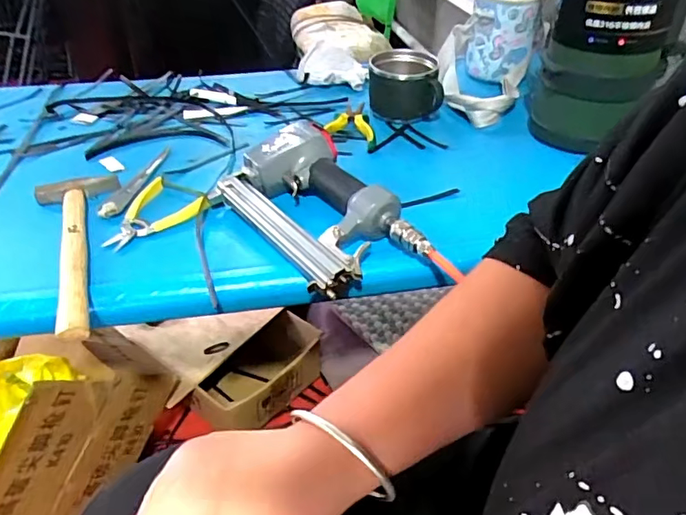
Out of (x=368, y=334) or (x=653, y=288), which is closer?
(x=653, y=288)

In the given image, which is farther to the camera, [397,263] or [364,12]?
[364,12]

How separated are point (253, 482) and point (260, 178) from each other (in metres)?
0.412

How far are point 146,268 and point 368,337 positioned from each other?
53.4cm

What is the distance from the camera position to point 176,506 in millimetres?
225

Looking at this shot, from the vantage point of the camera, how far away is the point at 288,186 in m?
0.617

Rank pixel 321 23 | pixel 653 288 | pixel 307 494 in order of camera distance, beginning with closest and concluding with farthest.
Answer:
pixel 653 288, pixel 307 494, pixel 321 23

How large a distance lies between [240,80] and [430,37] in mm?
1236

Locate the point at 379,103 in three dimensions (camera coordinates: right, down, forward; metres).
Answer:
(0.059, -0.248, 0.809)

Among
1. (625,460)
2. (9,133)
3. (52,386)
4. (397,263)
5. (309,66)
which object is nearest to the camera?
(625,460)

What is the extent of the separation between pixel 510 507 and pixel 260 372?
2.882 feet

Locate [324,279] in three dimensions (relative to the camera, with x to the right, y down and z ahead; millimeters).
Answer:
(-17, 21, 470)

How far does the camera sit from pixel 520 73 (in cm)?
86.6

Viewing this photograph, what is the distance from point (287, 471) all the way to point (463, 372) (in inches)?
4.38

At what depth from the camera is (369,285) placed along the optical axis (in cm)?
53.1

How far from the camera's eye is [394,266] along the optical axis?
53.3cm

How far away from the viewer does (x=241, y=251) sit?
21.88 inches

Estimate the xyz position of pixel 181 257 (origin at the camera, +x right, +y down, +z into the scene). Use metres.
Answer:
(-0.172, 0.000, 0.536)

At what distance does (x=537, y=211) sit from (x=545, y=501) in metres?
0.218

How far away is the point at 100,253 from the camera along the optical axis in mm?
534

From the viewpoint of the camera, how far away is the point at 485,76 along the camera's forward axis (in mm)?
901

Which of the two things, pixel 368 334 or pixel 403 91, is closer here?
pixel 403 91

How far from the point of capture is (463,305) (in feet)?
1.064
